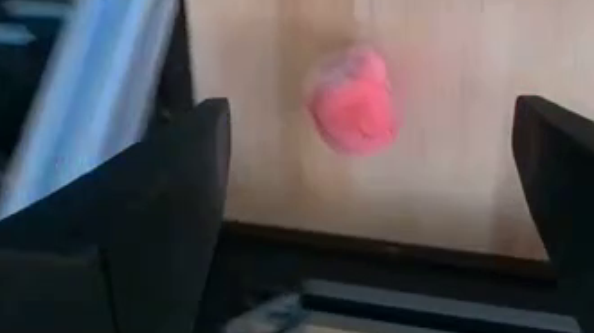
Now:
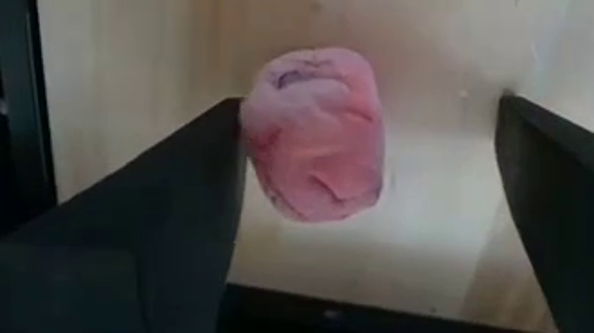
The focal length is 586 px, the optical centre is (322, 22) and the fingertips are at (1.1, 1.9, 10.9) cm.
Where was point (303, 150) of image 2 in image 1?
[338, 103]
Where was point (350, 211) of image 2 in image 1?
[377, 145]
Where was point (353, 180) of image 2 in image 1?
[374, 121]
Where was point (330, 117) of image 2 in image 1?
[355, 82]
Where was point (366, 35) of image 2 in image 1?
[387, 45]
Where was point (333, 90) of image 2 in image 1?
[357, 67]
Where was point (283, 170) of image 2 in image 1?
[327, 117]
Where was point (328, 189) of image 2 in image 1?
[358, 128]
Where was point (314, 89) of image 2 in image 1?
[344, 67]
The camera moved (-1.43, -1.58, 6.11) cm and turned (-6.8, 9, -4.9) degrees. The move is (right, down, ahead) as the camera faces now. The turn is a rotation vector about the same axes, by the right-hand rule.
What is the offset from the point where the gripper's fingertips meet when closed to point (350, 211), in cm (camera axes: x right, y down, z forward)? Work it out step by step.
Match in image 1: (377, 145)
Lens distortion: small
Corrected for the turn = (377, 145) rotated by (6.8, -9, 4.9) degrees = (277, 74)
Parallax in y = 74 - 211 = -137 px
Pixels from centre = 74 - 22 = 52 px
Depth = (focal length * move down - pixels from centre * move ahead) / parallax = (586 * (-1.58) - 52 * 6.11) / (-137) = (-925.88 - 317.72) / (-137) = -1243.6 / (-137) = 9.1 cm
Right of the camera = (x - centre x) * depth / focal length = (350 - 322) * 9.1 / 586 = 0.4 cm
Down from the camera = (y - centre y) * depth / focal length = (211 - 22) * 9.1 / 586 = 2.9 cm
Offset = (right, down, depth) - fingertips = (0.4, 2.9, 9.1) - (1.1, 1.9, 10.9) = (-0.7, 1.0, -1.8) cm
Is that point where the fingertips would close? yes
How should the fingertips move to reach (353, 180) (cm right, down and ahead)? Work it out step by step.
Match in image 1: (374, 121)
Lens distortion: small
Corrected for the turn = (374, 121) rotated by (6.8, -9, 4.9) degrees = (276, 51)
Parallax in y = 51 - 180 = -129 px
Pixels from centre = 51 - 22 = 29 px
Depth = (focal length * move down - pixels from centre * move ahead) / parallax = (586 * (-1.58) - 29 * 6.11) / (-129) = (-925.88 - 177.19) / (-129) = -1103.07 / (-129) = 8.6 cm
Right of the camera = (x - centre x) * depth / focal length = (353 - 322) * 8.6 / 586 = 0.5 cm
Down from the camera = (y - centre y) * depth / focal length = (180 - 22) * 8.6 / 586 = 2.3 cm
Offset = (right, down, depth) - fingertips = (0.5, 2.3, 8.6) - (1.1, 1.9, 10.9) = (-0.6, 0.4, -2.3) cm
Is that point where the fingertips would close? yes
